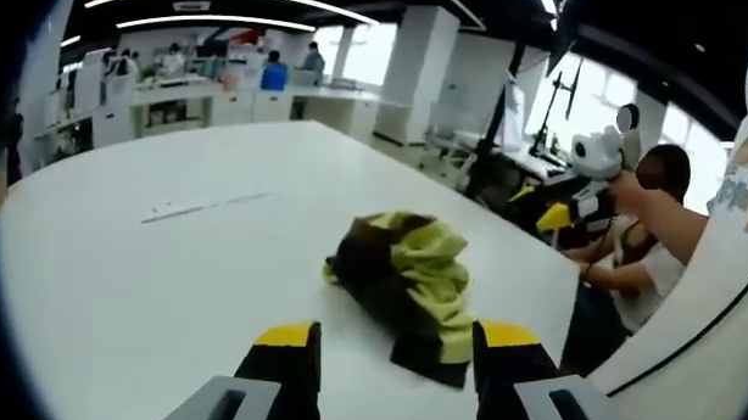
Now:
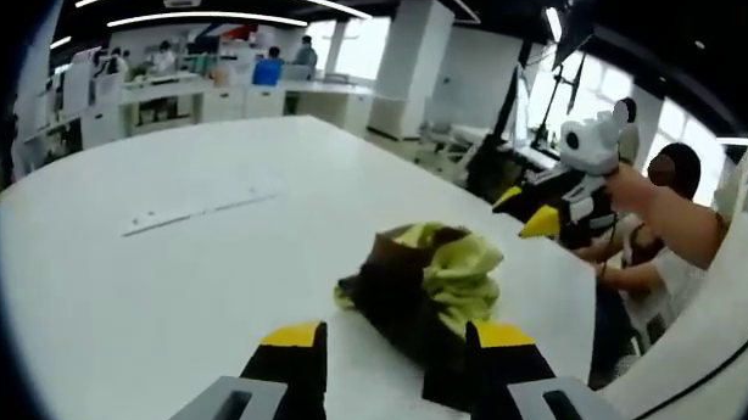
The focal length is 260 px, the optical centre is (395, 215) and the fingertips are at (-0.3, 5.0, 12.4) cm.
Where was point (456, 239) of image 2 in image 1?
[423, 225]
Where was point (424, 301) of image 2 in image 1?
[393, 276]
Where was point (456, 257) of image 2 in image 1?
[423, 241]
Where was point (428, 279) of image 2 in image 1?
[395, 255]
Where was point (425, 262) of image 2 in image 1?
[394, 241]
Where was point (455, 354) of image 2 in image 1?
[420, 324]
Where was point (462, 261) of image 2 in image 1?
[428, 243]
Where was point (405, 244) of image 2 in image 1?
[378, 226]
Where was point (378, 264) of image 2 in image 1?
[356, 243]
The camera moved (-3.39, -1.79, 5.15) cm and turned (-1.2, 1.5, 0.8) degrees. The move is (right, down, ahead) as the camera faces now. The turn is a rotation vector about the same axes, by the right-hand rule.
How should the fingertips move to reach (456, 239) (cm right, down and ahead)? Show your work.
Match in image 1: (423, 225)
Lens distortion: small
With the camera's turn undone = (423, 225) rotated by (1.2, -1.5, -0.8) degrees = (416, 219)
Shift in x = 416 - 456 = -40 px
Pixels from centre = 416 - 395 = 21 px
Depth = (focal length × move right - pixels from centre × move ahead) / shift = (260 × (-3.39) - 21 × 5.15) / (-40) = (-881.4 - 108.15) / (-40) = -989.55 / (-40) = 24.7 cm
Right of the camera = (x - centre x) × depth / focal length = (456 - 395) × 24.7 / 260 = 5.8 cm
Down from the camera = (y - centre y) × depth / focal length = (239 - 215) × 24.7 / 260 = 2.3 cm
Offset = (right, down, depth) - fingertips = (5.8, 2.3, 24.7) - (-0.3, 5.0, 12.4) = (6.1, -2.7, 12.3) cm
Between the fingers? no
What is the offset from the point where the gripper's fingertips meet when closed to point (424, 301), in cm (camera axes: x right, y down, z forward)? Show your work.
Match in image 1: (393, 276)
Lens distortion: small
With the camera's turn undone = (393, 276) rotated by (1.2, -1.5, -0.8) degrees = (387, 270)
Shift in x = 387 - 424 = -37 px
Pixels from centre = 387 - 395 = -8 px
Depth = (focal length × move right - pixels from centre × move ahead) / shift = (260 × (-3.39) - (-8) × 5.15) / (-37) = (-881.4 - (-41.2)) / (-37) = -840.2 / (-37) = 22.7 cm
Right of the camera ≈ 2.6 cm
Down from the camera ≈ 7.8 cm
Offset = (right, down, depth) - fingertips = (2.6, 7.8, 22.7) - (-0.3, 5.0, 12.4) = (2.9, 2.8, 10.3) cm
Between the fingers? no
